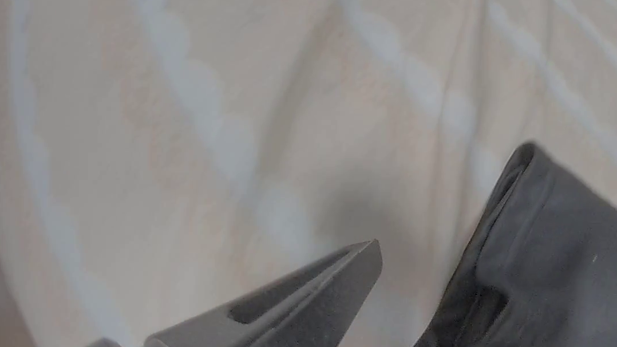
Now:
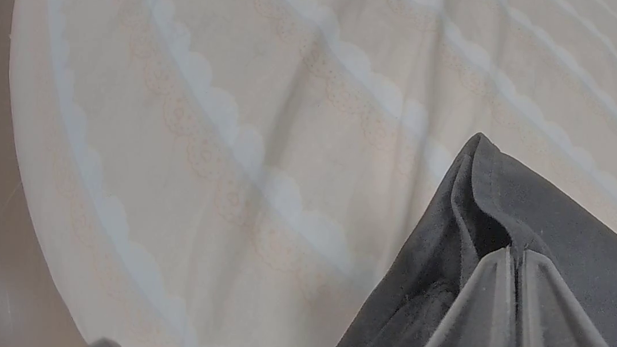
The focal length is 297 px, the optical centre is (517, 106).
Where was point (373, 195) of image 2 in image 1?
[407, 217]
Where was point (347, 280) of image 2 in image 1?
[376, 332]
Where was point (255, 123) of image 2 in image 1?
[245, 112]
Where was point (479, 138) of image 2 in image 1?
[532, 149]
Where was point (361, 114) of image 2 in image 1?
[390, 106]
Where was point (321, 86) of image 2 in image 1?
[338, 66]
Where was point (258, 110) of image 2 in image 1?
[250, 94]
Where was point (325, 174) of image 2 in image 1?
[342, 188]
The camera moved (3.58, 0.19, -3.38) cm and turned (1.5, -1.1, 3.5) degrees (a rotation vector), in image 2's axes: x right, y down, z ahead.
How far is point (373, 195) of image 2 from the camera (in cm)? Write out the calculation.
In image 1: (407, 217)
Lens distortion: too large to triangulate
Depth by eye ≈ 13.6 cm
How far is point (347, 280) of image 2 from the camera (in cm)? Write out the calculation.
In image 1: (376, 332)
Lens distortion: too large to triangulate
Depth by eye ≈ 11.1 cm
